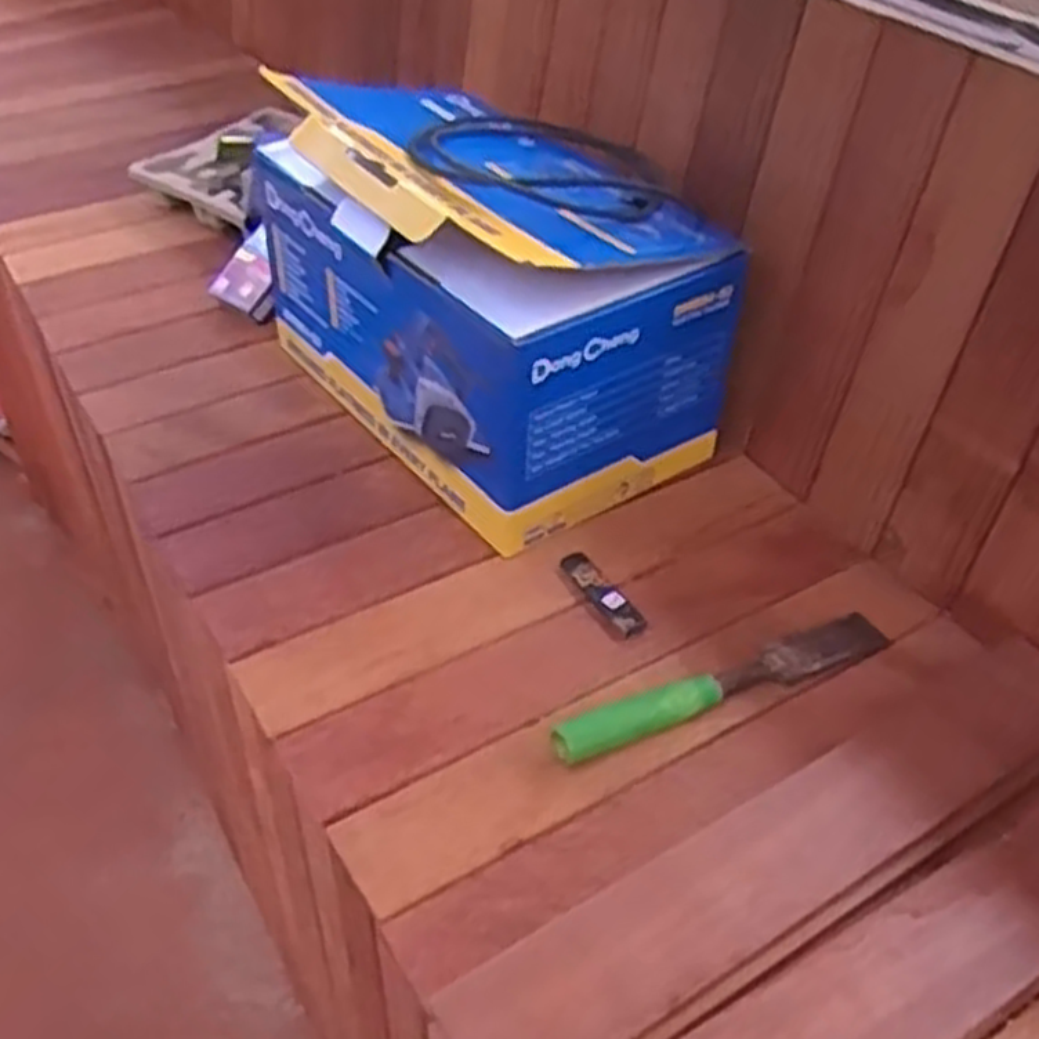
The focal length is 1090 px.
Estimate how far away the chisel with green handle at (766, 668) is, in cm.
66.1
